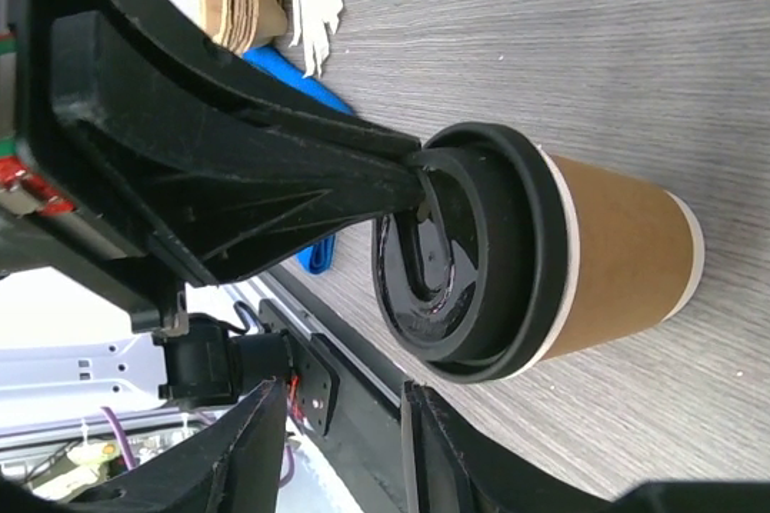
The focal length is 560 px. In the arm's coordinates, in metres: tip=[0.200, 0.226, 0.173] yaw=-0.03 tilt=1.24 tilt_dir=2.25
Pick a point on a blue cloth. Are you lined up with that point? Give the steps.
Blue cloth: at (316, 259)
Where the gripper would land, going straight down: (497, 379)
Error right in the picture: about -0.338 m
Error up in the picture: about 0.053 m
Picture right, in the arm's axes = (cos(yaw), sin(yaw)) = (cos(-0.03), sin(-0.03)) = (1.000, -0.030)
Picture up, in the arm's axes = (-sin(yaw), cos(yaw)) = (0.030, 1.000)
Move = error right * picture right + error up * picture up = -0.338 * (1.000, -0.030) + 0.053 * (0.030, 1.000) = (-0.336, 0.063) m
Goal = tip + move = (0.200, 0.226) + (-0.336, 0.063) = (-0.136, 0.289) m
Length of the move = sqrt((-0.336)^2 + 0.063^2) = 0.342 m
Lined up (within 0.02 m)? 0.342 >= 0.02, so no
